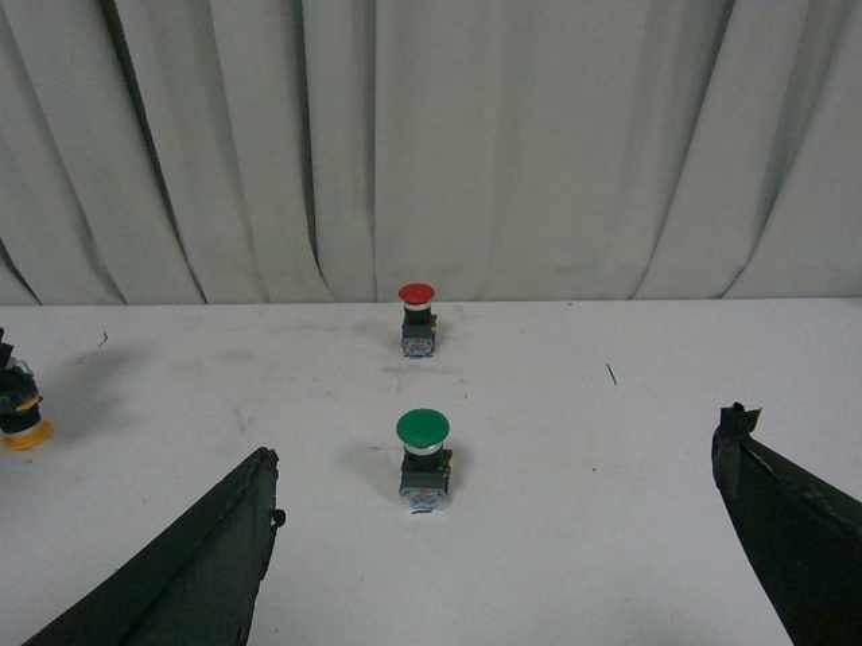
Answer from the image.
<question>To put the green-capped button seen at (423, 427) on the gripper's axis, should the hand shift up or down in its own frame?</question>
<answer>Down</answer>
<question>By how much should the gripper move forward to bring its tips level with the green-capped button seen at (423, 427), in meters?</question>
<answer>0.224 meters</answer>
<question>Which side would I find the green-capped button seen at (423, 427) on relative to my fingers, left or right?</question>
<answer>Left</answer>
